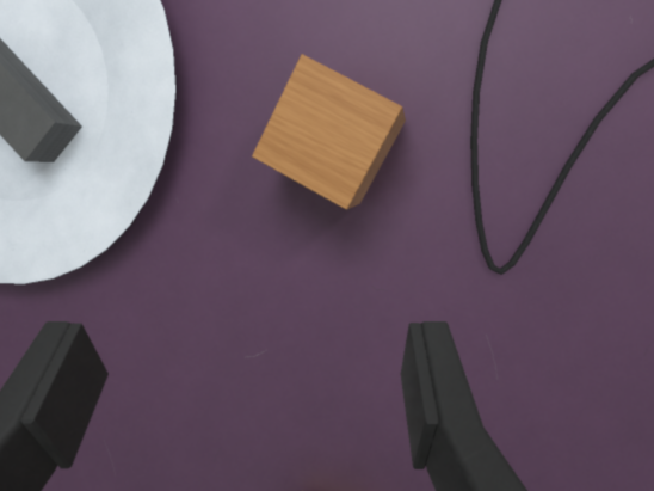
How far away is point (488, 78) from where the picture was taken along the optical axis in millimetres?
255

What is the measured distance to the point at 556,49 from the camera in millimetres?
247

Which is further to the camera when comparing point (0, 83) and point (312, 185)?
point (0, 83)

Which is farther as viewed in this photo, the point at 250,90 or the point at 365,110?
the point at 250,90

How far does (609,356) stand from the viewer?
263mm

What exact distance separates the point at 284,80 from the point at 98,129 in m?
0.124

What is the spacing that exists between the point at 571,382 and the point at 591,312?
0.137 ft

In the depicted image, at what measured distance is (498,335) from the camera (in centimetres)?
27.3

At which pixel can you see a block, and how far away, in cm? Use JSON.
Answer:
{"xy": [329, 133], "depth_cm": 22.2}

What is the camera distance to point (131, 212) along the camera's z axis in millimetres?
285

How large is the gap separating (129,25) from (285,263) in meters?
0.167

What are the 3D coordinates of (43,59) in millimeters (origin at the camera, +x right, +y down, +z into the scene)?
(-180, -118, 298)

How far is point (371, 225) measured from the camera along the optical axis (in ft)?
0.911

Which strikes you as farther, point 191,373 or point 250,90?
point 191,373

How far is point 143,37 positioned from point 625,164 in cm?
27.5

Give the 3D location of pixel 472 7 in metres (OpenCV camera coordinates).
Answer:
(0.077, -0.127, 0.251)

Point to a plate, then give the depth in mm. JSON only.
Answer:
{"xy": [92, 72], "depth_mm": 293}

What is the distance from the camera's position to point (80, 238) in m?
0.298

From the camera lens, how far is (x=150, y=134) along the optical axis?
279mm
